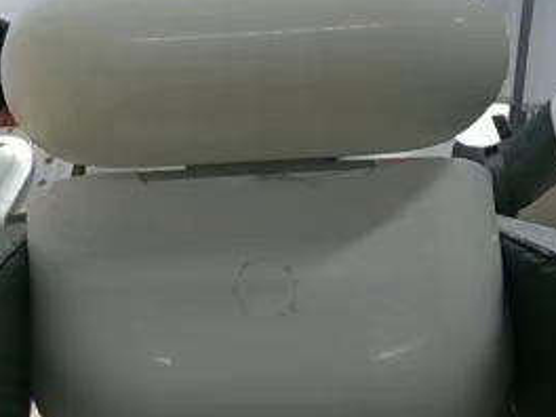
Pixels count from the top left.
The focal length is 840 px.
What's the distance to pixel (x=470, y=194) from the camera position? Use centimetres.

~9.1 centimetres

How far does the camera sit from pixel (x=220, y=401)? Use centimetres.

~8.4 centimetres

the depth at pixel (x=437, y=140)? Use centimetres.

~8.9 centimetres

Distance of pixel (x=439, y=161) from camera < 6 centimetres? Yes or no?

no

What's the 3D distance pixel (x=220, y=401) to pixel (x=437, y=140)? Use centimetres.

~3.5 centimetres

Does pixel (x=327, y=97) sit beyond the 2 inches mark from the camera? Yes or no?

yes

